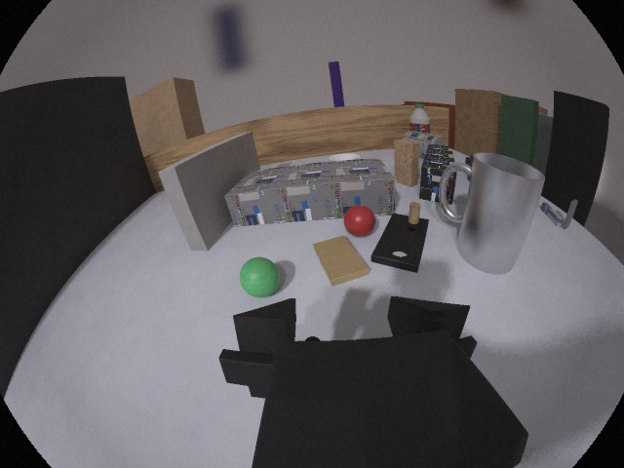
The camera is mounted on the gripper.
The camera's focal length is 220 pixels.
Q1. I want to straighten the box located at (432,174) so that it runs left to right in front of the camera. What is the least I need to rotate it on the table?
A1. approximately 58 deg

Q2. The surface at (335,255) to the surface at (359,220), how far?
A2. approximately 5.0 centimeters

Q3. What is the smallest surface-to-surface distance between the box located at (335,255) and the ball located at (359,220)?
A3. approximately 0.7 centimeters

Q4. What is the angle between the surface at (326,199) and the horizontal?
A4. approximately 90 deg

